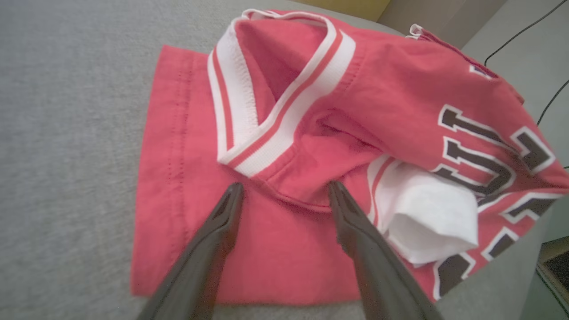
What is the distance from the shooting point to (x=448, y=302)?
140 millimetres

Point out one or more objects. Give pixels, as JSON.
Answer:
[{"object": "striped collar", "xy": [285, 110]}]

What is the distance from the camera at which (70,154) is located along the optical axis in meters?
0.090

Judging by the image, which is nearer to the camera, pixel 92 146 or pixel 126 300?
pixel 126 300

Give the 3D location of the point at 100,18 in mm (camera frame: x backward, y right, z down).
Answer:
(-141, -126, -104)

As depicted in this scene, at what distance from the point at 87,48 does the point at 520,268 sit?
401 mm

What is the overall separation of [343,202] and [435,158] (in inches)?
2.22

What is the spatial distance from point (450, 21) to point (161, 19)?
67.1 centimetres

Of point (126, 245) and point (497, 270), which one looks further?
point (497, 270)

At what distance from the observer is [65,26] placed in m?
0.127

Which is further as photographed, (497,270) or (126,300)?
(497,270)

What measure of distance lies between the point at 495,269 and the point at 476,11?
27.23 inches

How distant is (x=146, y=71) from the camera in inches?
5.09

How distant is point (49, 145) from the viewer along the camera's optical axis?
8.8 cm

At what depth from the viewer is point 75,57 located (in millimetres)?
116

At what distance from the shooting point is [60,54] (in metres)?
0.114

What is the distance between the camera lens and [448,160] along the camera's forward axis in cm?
10.5

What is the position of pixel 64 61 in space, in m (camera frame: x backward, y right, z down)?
(-0.112, -0.121, -0.060)
